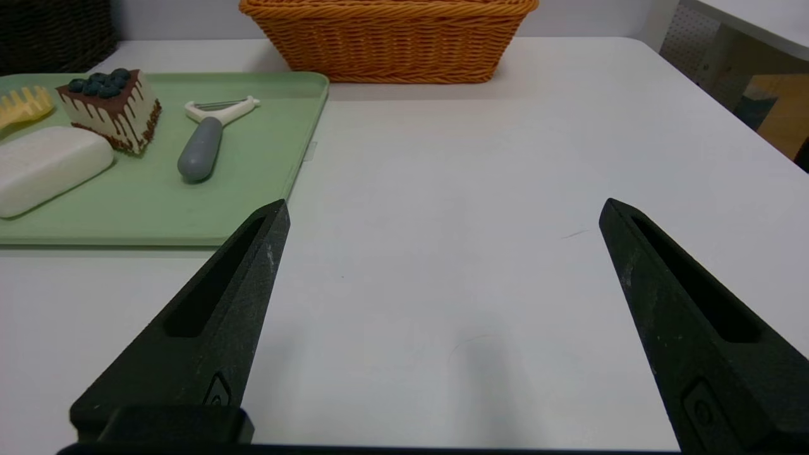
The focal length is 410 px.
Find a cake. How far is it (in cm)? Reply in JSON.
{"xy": [110, 103], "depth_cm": 32.5}
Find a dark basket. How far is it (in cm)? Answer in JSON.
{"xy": [57, 32], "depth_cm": 44.6}
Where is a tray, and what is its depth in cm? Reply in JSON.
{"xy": [133, 207], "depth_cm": 29.5}
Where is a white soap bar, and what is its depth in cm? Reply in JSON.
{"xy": [60, 155], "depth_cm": 29.8}
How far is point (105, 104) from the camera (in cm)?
32.5
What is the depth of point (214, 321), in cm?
7.3
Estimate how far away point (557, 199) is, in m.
0.30
